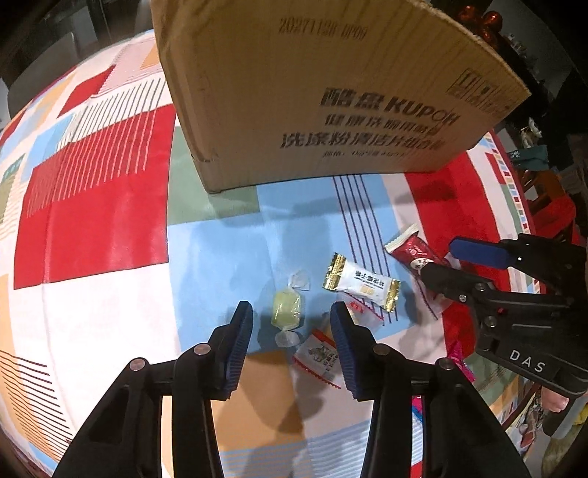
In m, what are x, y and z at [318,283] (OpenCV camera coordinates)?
(0.019, 0.024, 0.159)

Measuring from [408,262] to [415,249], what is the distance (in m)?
0.013

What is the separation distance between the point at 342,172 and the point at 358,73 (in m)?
0.105

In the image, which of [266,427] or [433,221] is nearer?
[266,427]

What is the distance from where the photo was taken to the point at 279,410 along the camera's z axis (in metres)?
0.133

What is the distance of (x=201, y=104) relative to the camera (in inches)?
2.98

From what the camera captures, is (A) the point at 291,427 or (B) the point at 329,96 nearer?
(B) the point at 329,96

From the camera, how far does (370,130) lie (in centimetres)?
11.9

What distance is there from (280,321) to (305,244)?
0.058 meters

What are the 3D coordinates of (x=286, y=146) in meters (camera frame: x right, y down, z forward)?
(-0.003, -0.061, 0.125)

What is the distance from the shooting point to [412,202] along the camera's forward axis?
0.189 meters

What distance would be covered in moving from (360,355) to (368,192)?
145 millimetres

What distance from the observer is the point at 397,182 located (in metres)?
0.192

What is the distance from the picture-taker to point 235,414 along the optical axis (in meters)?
0.128

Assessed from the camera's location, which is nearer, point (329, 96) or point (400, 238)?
point (329, 96)

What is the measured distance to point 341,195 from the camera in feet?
0.585

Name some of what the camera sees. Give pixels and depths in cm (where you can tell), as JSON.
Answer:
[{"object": "pink packet", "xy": [459, 360]}, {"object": "red-edged white packet", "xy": [318, 355], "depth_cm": 14.0}, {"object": "cardboard box", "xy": [331, 92], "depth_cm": 8.5}, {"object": "red packet", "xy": [413, 252], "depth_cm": 15.8}, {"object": "clear twist wrapper", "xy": [287, 309]}, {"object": "tablecloth", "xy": [103, 221], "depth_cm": 14.4}]

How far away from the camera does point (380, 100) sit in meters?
0.092
